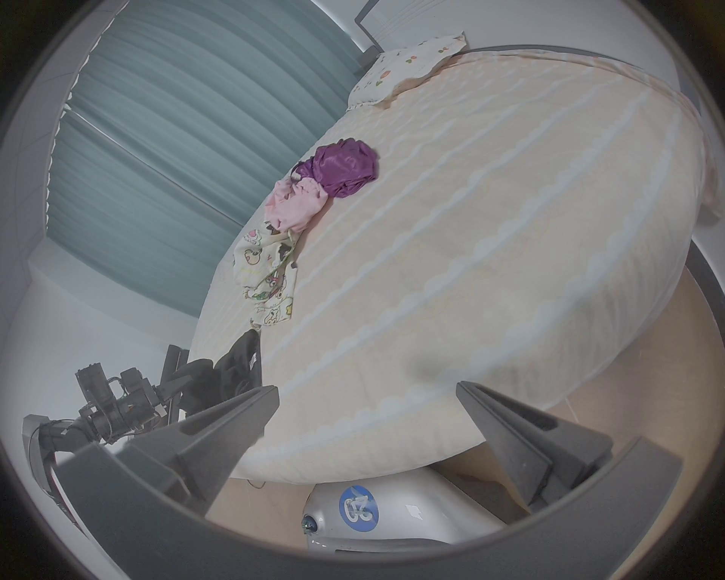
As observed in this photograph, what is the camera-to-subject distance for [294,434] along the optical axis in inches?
7.81

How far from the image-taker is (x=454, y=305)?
153 mm

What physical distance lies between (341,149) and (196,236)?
1979 mm

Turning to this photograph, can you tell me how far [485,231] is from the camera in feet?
0.52

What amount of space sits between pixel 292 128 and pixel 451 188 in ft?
5.18

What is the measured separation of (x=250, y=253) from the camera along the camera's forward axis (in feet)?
1.14

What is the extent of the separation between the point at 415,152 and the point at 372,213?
0.14m

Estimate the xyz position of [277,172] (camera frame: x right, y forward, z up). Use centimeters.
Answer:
(-69.0, 137.1, 95.6)

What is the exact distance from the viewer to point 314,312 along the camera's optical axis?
0.889 feet

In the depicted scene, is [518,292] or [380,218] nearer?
[518,292]

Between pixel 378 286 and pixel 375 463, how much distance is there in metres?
0.18

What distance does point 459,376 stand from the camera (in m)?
0.13

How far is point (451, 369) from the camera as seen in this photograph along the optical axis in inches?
5.28

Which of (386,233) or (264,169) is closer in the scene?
(386,233)

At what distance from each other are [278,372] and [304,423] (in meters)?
0.10

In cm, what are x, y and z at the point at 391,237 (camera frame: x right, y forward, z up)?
(3.7, 23.6, 6.5)

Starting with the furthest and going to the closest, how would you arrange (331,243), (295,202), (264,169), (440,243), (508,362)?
(264,169)
(295,202)
(331,243)
(440,243)
(508,362)

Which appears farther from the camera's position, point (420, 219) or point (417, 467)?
point (420, 219)

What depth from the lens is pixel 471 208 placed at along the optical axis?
0.584 feet

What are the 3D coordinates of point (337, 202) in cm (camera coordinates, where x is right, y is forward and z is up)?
(-5.2, 38.1, 18.0)

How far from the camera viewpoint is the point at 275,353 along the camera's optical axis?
0.30m

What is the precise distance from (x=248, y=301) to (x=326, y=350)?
37.5 cm

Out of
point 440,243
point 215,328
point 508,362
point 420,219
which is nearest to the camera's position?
point 508,362
